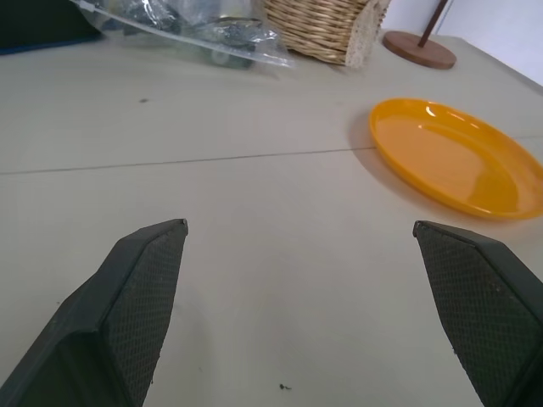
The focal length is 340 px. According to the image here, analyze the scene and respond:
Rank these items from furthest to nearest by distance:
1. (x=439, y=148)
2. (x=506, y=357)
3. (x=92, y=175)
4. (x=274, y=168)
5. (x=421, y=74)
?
(x=421, y=74) > (x=439, y=148) > (x=274, y=168) > (x=92, y=175) > (x=506, y=357)

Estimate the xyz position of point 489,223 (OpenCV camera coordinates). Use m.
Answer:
(0.192, 0.016, 0.295)

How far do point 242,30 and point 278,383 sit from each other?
0.361 m

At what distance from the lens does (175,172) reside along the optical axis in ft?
0.837

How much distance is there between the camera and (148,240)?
0.254 ft

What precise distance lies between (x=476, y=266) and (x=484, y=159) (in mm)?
362

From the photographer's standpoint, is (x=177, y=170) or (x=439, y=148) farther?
(x=439, y=148)

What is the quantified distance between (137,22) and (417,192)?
0.335m

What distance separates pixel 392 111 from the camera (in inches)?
15.11

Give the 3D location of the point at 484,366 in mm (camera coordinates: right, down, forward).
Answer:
(45, 34, 70)

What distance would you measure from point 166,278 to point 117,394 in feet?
0.094

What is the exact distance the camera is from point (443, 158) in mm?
352

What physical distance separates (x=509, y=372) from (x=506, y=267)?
20mm

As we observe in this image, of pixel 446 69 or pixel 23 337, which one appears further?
pixel 446 69

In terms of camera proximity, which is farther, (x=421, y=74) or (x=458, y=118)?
(x=421, y=74)

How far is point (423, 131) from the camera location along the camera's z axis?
385 mm

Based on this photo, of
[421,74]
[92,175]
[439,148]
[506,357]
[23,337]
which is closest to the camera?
[506,357]

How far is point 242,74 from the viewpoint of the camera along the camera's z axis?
40.3 centimetres

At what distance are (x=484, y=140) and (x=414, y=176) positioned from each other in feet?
0.554

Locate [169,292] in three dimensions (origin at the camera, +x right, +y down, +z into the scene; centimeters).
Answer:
(-2.6, 2.2, 8.6)

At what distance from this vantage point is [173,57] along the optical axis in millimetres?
399

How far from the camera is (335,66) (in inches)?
18.68

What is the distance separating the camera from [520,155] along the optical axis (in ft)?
1.198
